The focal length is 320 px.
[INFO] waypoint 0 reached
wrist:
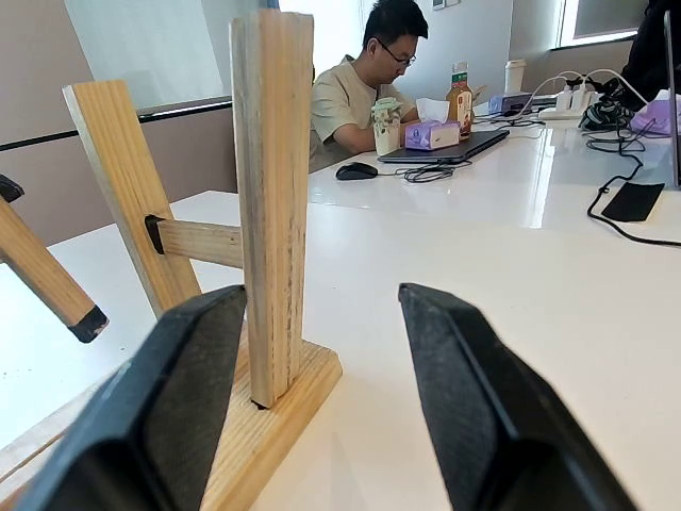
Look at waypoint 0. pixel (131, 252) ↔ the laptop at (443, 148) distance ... 85 cm
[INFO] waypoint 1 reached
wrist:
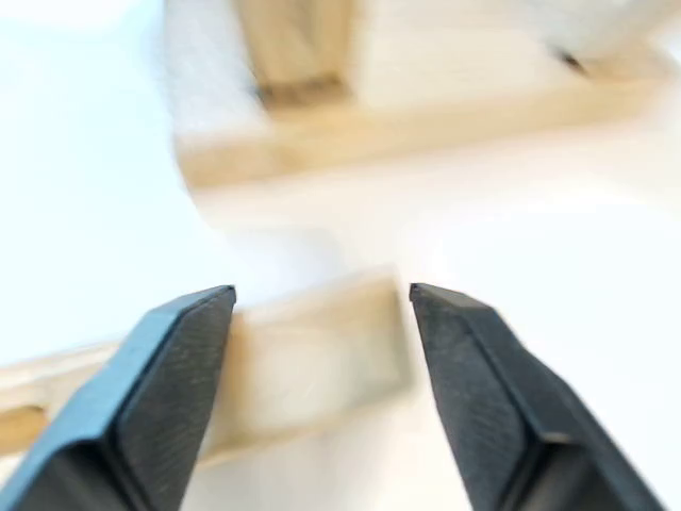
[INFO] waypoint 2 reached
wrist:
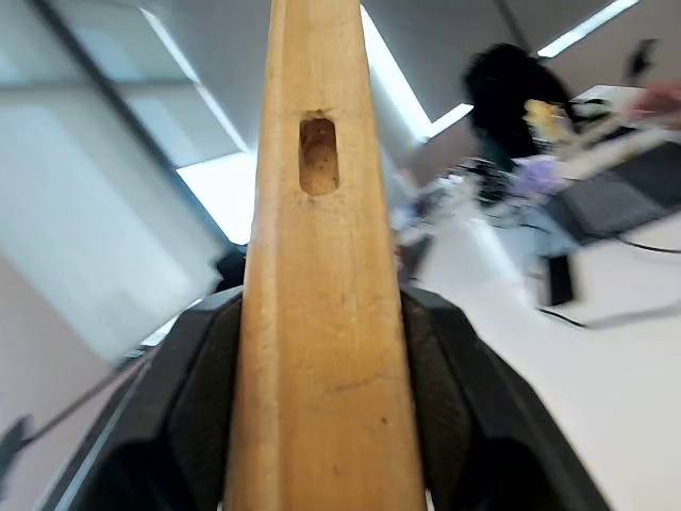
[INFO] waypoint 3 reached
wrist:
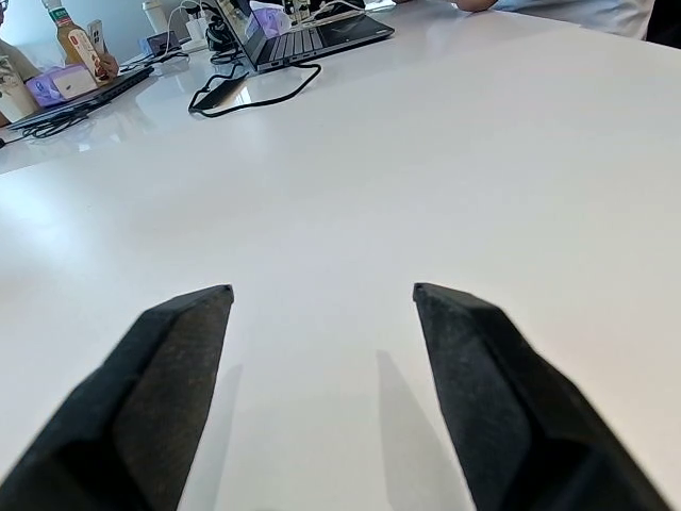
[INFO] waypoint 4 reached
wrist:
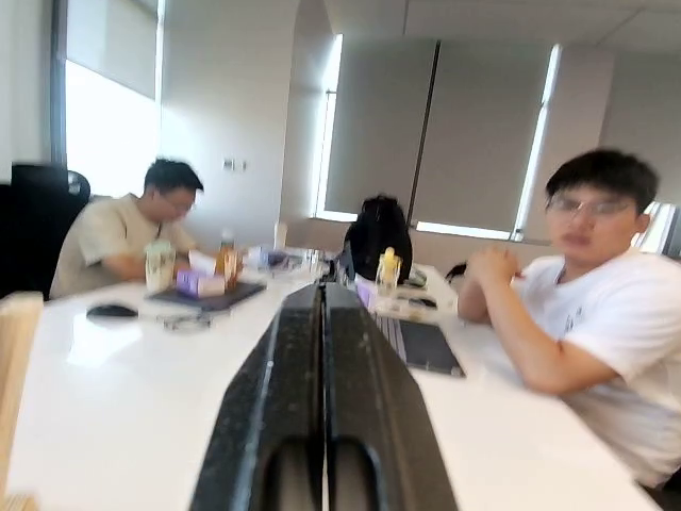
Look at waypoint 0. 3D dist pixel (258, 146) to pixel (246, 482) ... 18 cm
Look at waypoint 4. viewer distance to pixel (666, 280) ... 60 cm
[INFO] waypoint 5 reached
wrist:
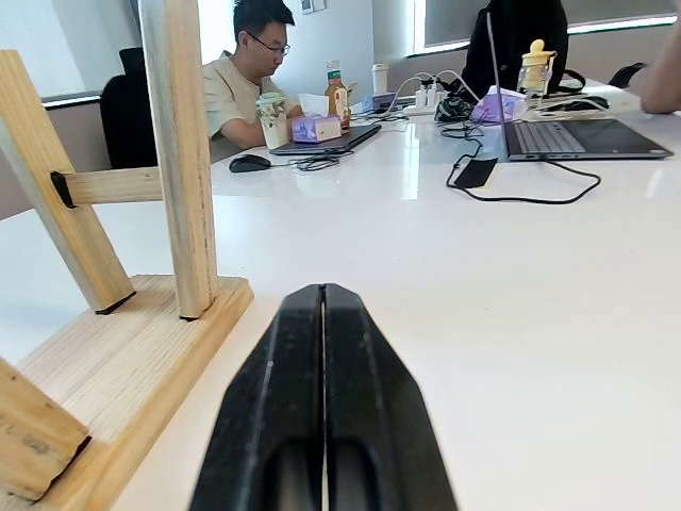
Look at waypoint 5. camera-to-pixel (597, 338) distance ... 24 cm
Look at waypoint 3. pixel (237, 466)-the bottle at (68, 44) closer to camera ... pixel (237, 466)
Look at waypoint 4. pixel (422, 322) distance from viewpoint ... 96 cm
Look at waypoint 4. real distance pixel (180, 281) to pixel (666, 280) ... 113 cm
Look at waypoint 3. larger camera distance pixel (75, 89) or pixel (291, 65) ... pixel (75, 89)
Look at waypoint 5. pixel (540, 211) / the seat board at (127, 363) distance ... 48 cm
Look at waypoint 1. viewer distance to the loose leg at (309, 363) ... 10 cm
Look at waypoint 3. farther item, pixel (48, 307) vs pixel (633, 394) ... pixel (48, 307)
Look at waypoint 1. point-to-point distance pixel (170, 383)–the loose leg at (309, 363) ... 4 cm
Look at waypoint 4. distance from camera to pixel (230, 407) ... 6 cm
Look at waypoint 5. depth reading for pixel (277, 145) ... 100 cm
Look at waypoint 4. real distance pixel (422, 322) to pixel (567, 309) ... 35 cm
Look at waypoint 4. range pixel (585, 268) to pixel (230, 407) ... 92 cm
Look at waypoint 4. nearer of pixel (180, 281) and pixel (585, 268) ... pixel (585, 268)
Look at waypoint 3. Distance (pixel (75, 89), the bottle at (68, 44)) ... 10 cm
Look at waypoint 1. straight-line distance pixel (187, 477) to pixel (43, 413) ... 5 cm
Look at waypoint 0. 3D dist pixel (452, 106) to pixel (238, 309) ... 99 cm
